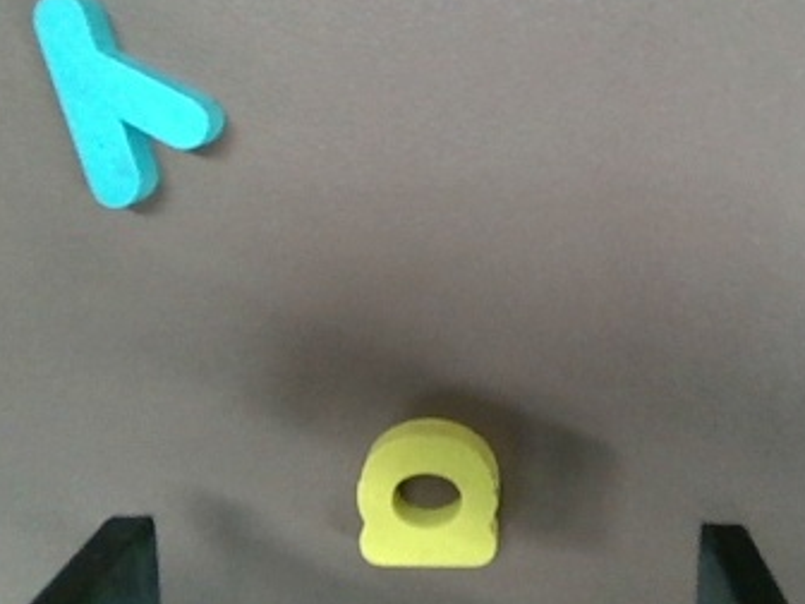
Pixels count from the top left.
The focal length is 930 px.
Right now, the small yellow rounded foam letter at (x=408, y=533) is 0.6 cm from the gripper tips.
